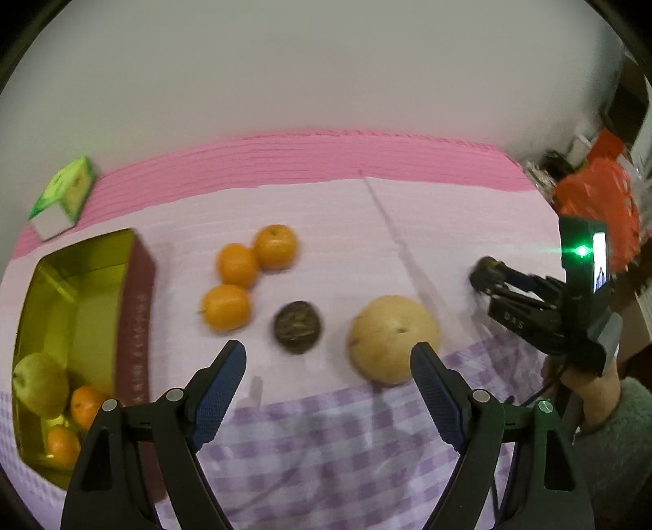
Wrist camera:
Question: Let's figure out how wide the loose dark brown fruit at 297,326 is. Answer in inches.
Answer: roughly 1.5in

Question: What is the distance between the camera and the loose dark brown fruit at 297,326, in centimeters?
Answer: roughly 17.7cm

